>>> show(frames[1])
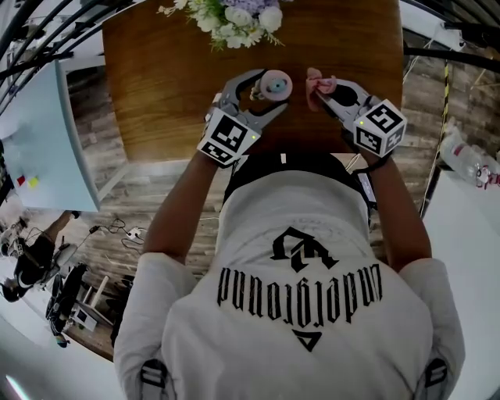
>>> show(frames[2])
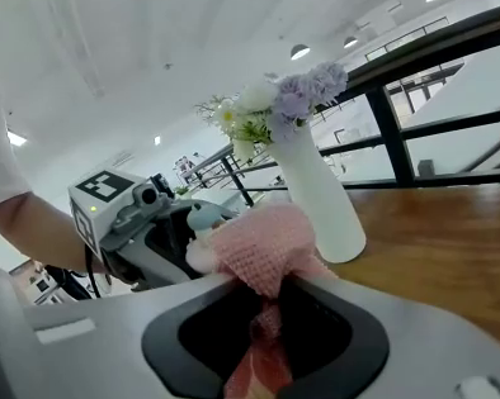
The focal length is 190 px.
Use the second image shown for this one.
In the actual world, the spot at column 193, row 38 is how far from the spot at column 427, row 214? 5.01 metres
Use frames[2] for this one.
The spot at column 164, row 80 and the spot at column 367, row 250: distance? 4.97 metres
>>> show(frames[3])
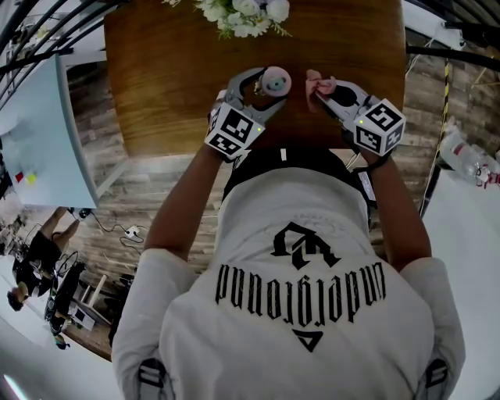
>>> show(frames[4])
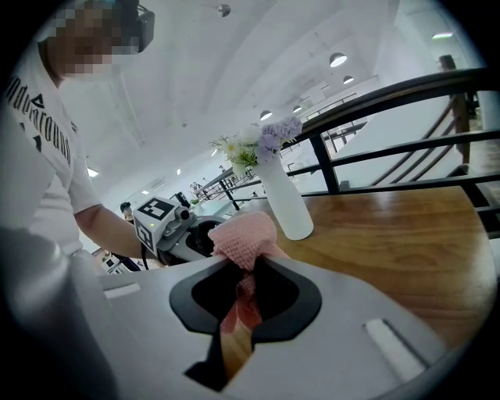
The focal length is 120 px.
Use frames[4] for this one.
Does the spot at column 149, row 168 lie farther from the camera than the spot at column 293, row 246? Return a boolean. True
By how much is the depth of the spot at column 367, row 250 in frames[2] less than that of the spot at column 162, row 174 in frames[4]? 3.35 metres
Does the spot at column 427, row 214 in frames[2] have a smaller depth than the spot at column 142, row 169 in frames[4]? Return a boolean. True
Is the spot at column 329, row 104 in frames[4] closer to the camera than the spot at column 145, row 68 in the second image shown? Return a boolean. False
